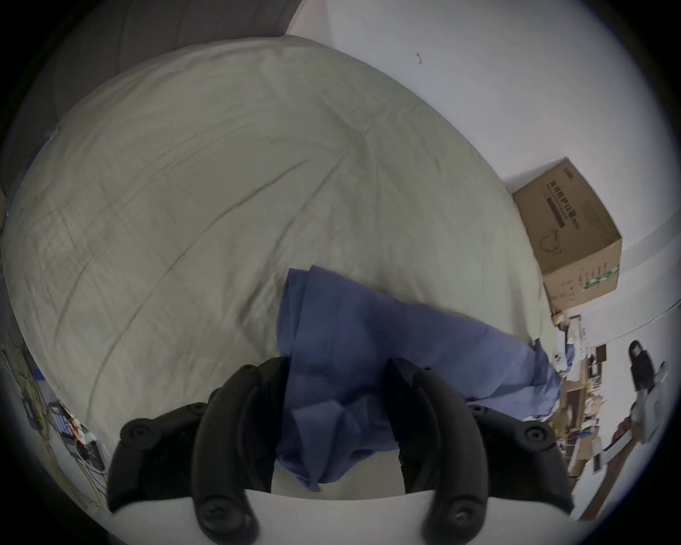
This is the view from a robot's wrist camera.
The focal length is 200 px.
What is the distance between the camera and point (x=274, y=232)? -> 12.4 centimetres
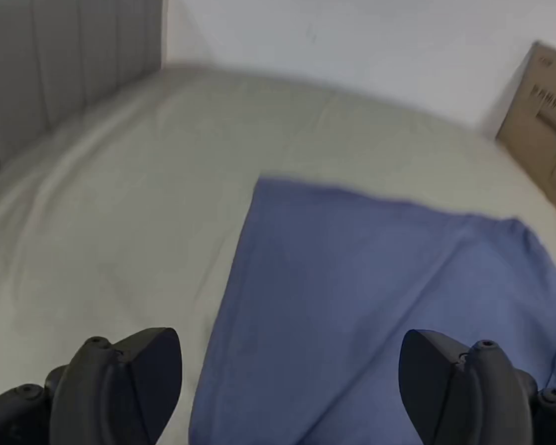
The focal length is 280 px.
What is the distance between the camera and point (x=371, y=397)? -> 24.4 centimetres
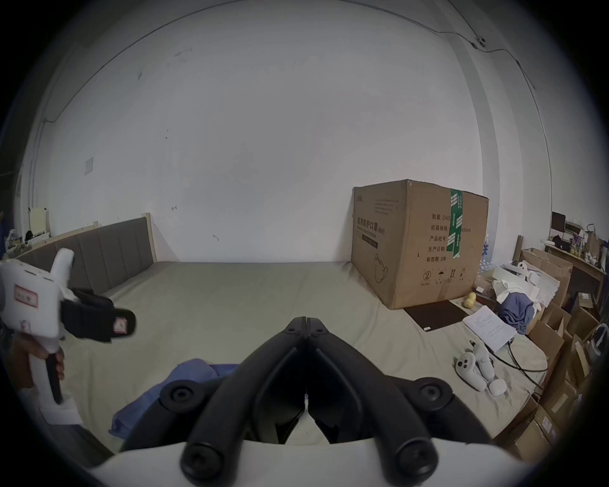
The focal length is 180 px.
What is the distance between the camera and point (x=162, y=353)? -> 35.7 centimetres
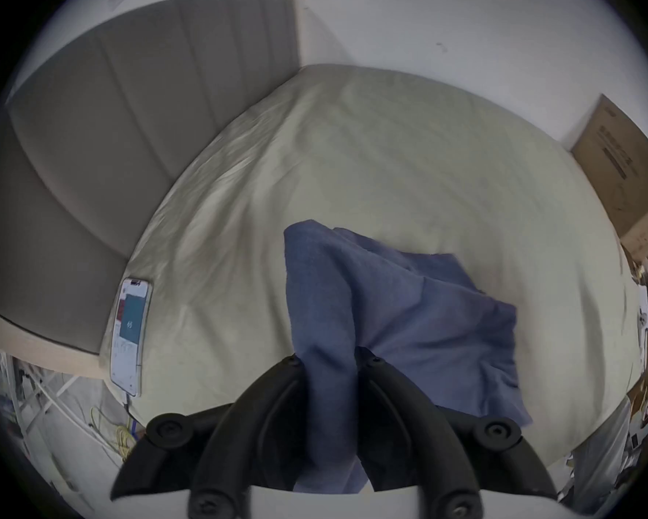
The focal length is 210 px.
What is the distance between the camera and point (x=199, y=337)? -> 18.8 centimetres
